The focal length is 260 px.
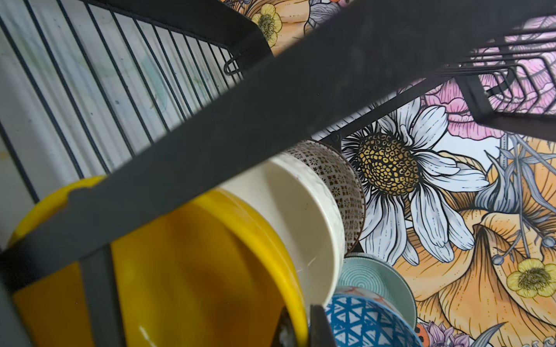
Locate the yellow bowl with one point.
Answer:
(196, 289)

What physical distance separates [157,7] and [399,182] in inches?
14.30

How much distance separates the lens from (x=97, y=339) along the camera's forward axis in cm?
7.3

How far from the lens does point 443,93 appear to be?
0.34 m

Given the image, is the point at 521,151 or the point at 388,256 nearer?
the point at 521,151

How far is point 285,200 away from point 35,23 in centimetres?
19.2

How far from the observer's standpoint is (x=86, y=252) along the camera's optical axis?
66mm

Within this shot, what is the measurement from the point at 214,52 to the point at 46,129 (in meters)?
0.21

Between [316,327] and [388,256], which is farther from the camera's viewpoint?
[388,256]

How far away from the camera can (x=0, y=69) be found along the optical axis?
16.0cm

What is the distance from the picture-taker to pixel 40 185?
0.15 m

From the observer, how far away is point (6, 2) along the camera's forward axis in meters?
0.18

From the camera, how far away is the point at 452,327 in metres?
0.40

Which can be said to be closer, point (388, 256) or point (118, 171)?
point (118, 171)

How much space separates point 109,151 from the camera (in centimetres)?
18.9

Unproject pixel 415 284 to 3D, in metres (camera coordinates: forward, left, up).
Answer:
(0.414, -0.230, -0.173)

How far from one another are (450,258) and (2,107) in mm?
499

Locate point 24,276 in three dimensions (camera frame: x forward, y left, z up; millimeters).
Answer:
(81, 71, -27)
